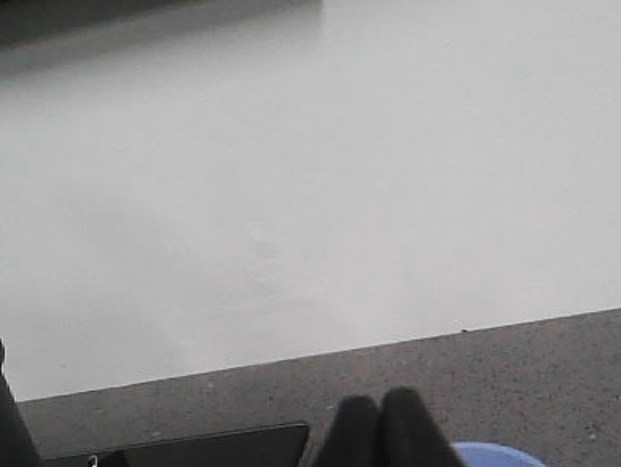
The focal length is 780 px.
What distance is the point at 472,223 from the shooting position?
1.828 ft

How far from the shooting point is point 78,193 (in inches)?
23.87

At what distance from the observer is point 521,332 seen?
1.817ft

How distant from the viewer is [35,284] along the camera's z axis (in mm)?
644

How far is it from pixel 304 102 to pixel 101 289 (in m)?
0.227

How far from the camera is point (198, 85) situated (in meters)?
0.557

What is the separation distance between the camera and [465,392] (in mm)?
503

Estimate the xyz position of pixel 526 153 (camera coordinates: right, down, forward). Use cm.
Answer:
(15.0, -5.5, 53.1)

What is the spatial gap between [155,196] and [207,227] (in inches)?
1.74

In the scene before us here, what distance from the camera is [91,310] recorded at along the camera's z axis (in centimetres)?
64.5

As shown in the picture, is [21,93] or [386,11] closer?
[386,11]

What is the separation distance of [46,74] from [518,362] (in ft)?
1.266

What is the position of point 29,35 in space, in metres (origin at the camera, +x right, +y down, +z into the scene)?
(-0.193, -0.137, 0.566)

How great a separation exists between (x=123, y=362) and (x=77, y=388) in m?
0.052

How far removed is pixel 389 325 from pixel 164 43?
26.2cm

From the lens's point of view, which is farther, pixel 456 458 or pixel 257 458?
pixel 257 458

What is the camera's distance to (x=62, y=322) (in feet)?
2.147

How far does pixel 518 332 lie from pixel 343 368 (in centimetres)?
13.2

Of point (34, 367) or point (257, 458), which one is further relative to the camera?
point (34, 367)

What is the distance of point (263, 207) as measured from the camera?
0.583 meters

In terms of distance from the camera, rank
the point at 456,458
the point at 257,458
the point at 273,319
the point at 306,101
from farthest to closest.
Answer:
the point at 273,319, the point at 306,101, the point at 257,458, the point at 456,458

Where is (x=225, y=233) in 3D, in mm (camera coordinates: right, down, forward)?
(-64, 0, 596)

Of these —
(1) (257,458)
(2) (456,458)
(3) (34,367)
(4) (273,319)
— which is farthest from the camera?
(3) (34,367)
